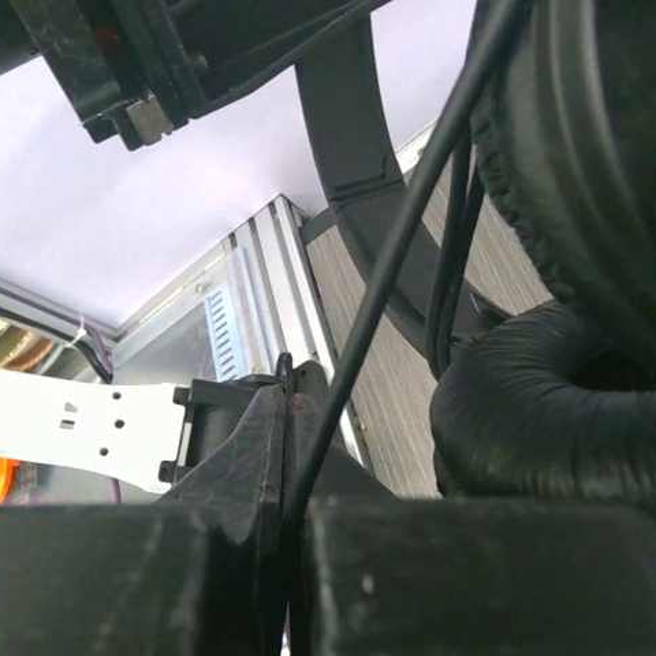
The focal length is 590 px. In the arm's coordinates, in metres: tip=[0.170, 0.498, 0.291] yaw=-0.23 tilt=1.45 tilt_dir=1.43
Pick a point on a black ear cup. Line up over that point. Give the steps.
Black ear cup: pixel (630, 201)
Where the gripper would land: (579, 564)
Gap right in the picture ~ 0.087 m
Gap up in the picture ~ -0.015 m (as if seen from straight overhead; perspective puts the point's pixel above the landing spot)
Picture right, in the arm's axes = (cos(yaw), sin(yaw)) = (cos(-0.23), sin(-0.23)) = (0.974, -0.228)
Picture up, in the arm's axes = (-sin(yaw), cos(yaw)) = (0.228, 0.974)
Move = gap right * picture right + gap up * picture up = 0.087 * (0.974, -0.228) + (-0.015) * (0.228, 0.974) = (0.081, -0.034) m
Goal = tip + move = (0.170, 0.498) + (0.081, -0.034) = (0.251, 0.464) m
Length of the move = sqrt(0.081**2 + (-0.034)**2) = 0.088 m
Lined up to begin with (within 0.02 m)? 0.088 >= 0.02, so no
